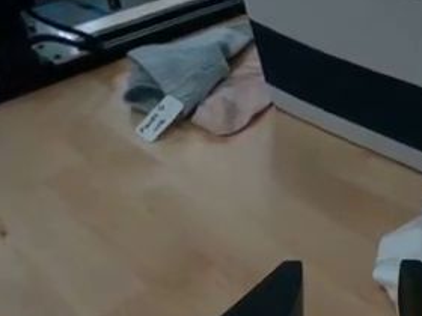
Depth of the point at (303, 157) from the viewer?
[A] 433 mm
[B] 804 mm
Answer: [A]
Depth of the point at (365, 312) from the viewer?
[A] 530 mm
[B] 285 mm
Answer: [B]
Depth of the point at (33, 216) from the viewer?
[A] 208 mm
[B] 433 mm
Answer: [B]
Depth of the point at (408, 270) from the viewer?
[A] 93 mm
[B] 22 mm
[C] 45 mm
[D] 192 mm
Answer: [A]
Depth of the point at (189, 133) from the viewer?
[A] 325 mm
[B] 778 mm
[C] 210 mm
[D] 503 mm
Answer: [D]
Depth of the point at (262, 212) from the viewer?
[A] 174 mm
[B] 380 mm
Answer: [B]
